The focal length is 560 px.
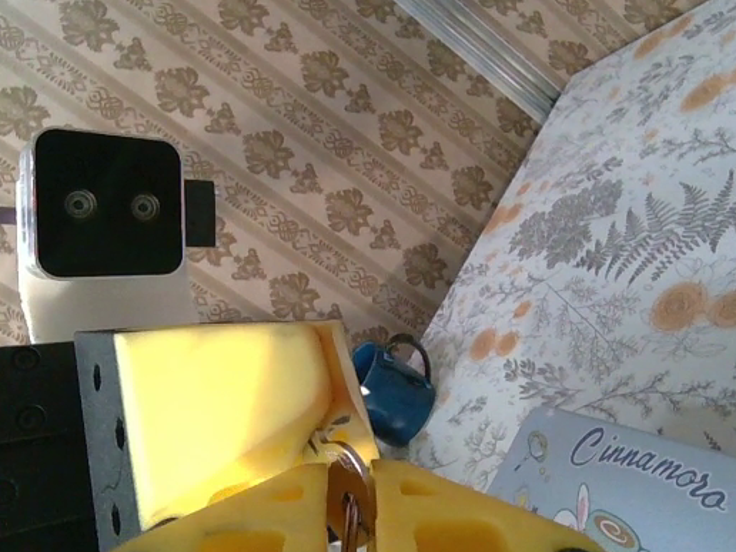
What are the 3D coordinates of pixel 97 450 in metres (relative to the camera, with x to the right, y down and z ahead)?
(-0.056, 0.036, 0.113)

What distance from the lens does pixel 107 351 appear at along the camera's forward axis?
10.3 cm

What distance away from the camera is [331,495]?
0.090m

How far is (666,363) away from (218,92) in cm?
61.0

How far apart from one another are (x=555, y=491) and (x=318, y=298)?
1.678 ft

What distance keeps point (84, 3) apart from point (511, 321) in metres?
0.642

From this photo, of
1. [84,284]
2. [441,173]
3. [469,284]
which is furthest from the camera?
[441,173]

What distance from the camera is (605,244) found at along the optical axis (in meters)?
0.502

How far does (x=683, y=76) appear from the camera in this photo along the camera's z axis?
558mm

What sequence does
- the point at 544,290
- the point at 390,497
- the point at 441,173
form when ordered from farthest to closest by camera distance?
the point at 441,173 → the point at 544,290 → the point at 390,497

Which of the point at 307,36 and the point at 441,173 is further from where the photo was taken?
the point at 441,173

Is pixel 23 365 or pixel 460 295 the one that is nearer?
pixel 23 365

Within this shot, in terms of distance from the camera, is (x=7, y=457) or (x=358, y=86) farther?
(x=358, y=86)

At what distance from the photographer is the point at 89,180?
0.500 ft

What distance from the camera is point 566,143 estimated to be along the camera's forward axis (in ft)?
2.266

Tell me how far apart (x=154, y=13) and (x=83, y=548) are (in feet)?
2.405

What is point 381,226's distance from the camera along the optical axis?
2.607 feet

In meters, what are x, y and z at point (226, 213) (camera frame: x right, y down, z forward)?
(-0.187, -0.082, 0.726)

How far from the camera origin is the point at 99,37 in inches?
26.89

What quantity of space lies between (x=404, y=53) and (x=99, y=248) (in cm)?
74.4

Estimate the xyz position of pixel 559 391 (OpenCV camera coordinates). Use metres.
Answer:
(0.149, 0.090, 0.440)

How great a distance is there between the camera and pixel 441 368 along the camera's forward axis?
0.625 m

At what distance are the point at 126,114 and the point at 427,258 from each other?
44.8 centimetres
